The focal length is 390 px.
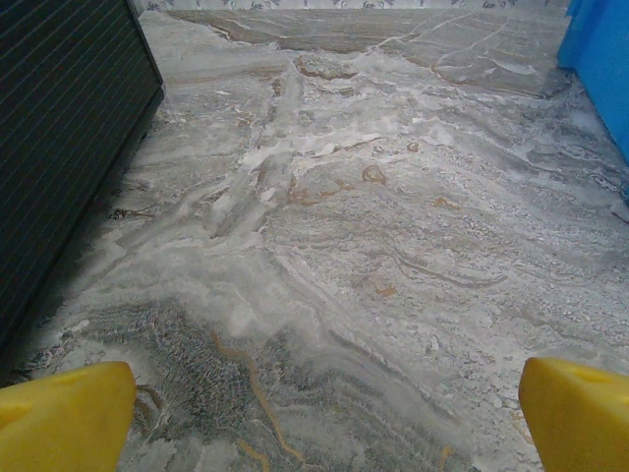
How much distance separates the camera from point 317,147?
0.783ft

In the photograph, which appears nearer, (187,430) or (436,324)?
(187,430)

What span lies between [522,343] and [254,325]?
0.367ft

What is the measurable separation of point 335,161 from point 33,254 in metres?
0.15

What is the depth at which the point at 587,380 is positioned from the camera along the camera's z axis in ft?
0.25

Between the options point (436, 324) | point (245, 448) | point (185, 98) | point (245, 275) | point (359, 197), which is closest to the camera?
point (245, 448)

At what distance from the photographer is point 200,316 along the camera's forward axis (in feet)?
0.56

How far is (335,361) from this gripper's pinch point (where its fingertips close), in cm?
6.5

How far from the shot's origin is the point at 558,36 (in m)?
0.31

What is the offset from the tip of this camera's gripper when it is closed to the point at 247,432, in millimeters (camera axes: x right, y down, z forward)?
(-28, 37, 49)

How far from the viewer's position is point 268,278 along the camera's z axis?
0.18 m

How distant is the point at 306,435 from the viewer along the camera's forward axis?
140 millimetres

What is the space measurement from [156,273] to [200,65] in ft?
0.65

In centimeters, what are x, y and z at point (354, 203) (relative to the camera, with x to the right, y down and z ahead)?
(1.9, -1.8, 20.9)

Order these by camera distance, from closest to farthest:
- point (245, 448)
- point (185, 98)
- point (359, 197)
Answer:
point (245, 448)
point (359, 197)
point (185, 98)

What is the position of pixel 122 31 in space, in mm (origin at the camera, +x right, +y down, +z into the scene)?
(-108, -113, 210)

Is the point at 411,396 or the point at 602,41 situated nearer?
the point at 411,396

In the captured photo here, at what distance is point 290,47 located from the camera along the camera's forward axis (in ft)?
1.05

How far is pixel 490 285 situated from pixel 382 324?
0.05m

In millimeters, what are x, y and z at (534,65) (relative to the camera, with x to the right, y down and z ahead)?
(159, -127, 283)

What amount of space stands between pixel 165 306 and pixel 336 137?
14.2 cm

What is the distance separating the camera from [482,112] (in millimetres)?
251

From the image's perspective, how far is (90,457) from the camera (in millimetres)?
78

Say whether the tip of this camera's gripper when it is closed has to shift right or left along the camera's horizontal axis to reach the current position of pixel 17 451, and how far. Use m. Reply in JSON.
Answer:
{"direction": "left", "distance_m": 0.049}

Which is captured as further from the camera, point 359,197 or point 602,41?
point 602,41

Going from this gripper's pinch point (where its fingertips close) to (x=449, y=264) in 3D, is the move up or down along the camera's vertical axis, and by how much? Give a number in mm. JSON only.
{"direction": "up", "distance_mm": 22}

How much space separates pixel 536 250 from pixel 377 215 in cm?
7.8
